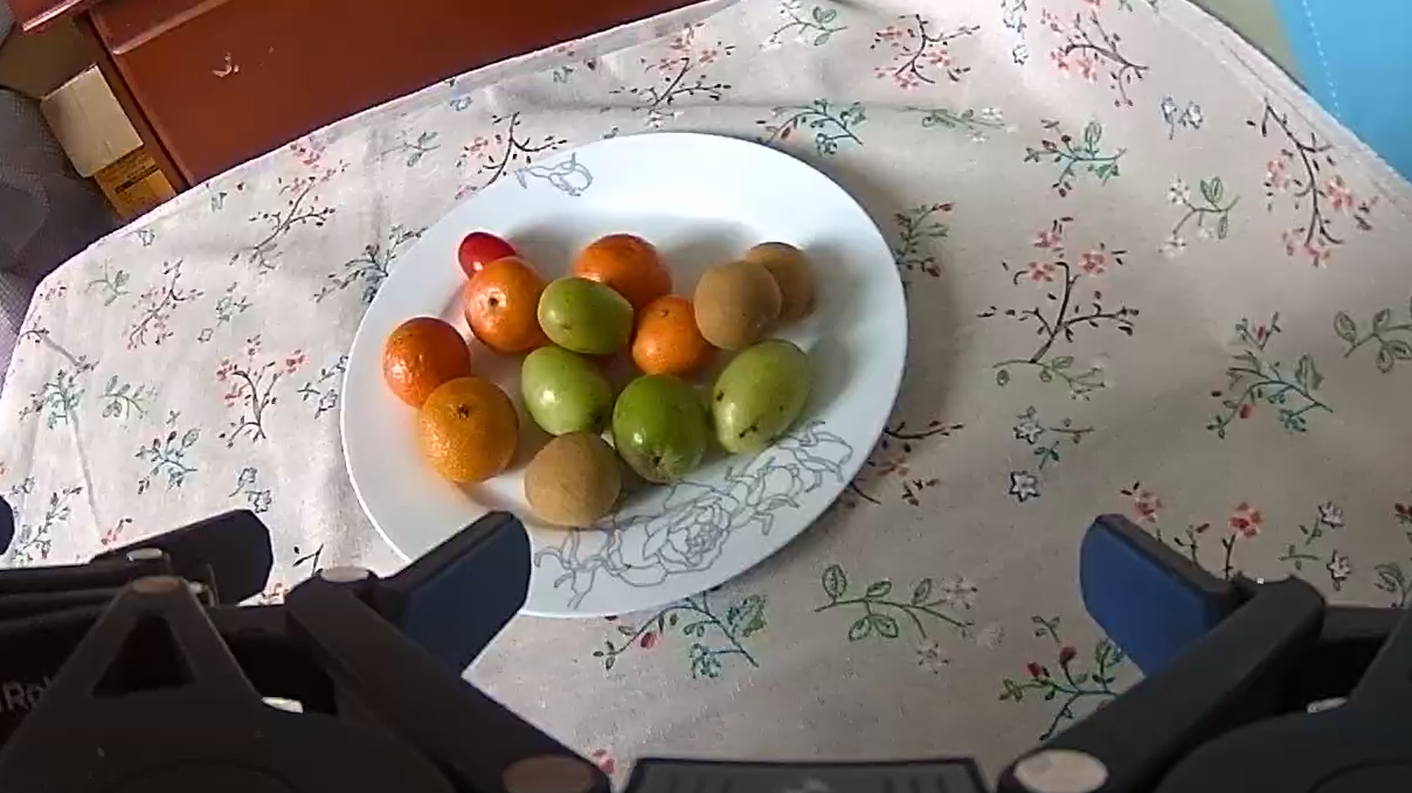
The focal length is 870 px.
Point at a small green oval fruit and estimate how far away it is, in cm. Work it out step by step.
Location: (759, 395)
Edge pixels: (717, 437), (802, 351)
Size in the image = sqrt((802 - 717)**2 + (437 - 351)**2) = 121 px
Actual size ~ 3.7 cm
Distance from the camera = focal length * actual size / size in the image = 870 * 3.7 / 121 = 26.6 cm
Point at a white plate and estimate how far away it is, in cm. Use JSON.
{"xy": [700, 194], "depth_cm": 34.2}
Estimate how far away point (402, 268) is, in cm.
32.5
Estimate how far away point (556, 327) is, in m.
0.268
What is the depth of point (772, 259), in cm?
29.0
